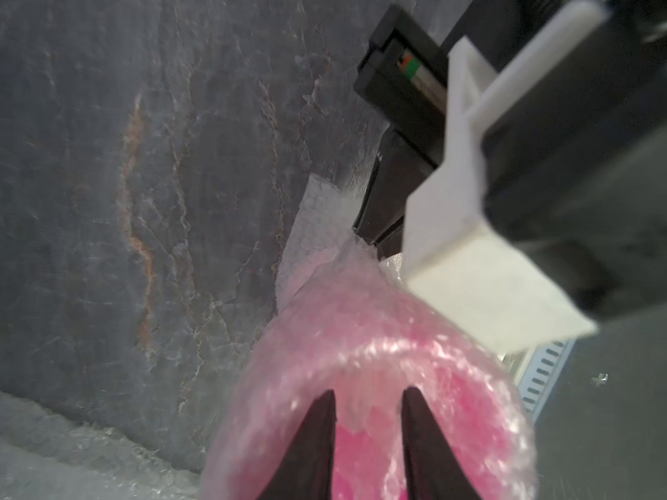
what's the real distance the surface at (408, 445) to the surface at (30, 270) -> approximately 0.274 m
depth check: the surface at (112, 136) vs the surface at (408, 445), which is farther -> the surface at (112, 136)
Depth of the surface at (136, 74) from the viewer? -> approximately 0.203 m
What's the z-distance of the surface at (378, 103) from the camera? -> approximately 0.099 m
Estimate how far the surface at (136, 74) lies from the surface at (207, 418) in the physical scene. -> approximately 0.251 m
is the surface at (30, 270) nearer to camera compared to the surface at (570, 451) -> yep
What depth does the camera see the surface at (207, 418) at? -> approximately 0.250 m
